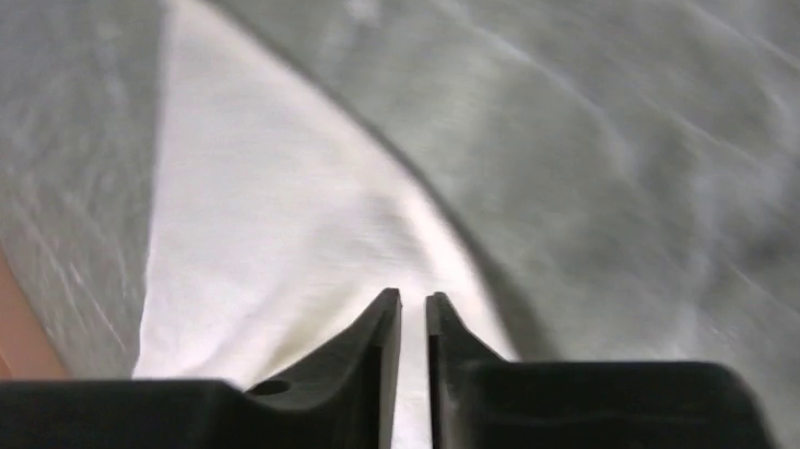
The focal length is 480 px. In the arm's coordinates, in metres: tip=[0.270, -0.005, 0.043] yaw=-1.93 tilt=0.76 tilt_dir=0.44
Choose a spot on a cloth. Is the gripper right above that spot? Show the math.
Cloth: at (295, 226)
Where the gripper would land: (474, 261)
Offset right in the image: about -0.098 m
Offset up in the image: about -0.005 m (measured parallel to the ground, though from here the point appears above the landing spot)
Image right, in the arm's axes = (cos(yaw), sin(yaw)) = (cos(-1.93), sin(-1.93)) = (-0.352, -0.936)
Image up, in the arm's axes = (-sin(yaw), cos(yaw)) = (0.936, -0.352)
Move = offset right * image right + offset up * image up = -0.098 * (-0.352, -0.936) + (-0.005) * (0.936, -0.352) = (0.030, 0.093) m
New position = tip + move = (0.270, -0.005) + (0.030, 0.093) = (0.300, 0.088) m
Length of the move = sqrt(0.030^2 + 0.093^2) = 0.098 m
Lined up (within 0.02 m)? 0.098 >= 0.02, so no
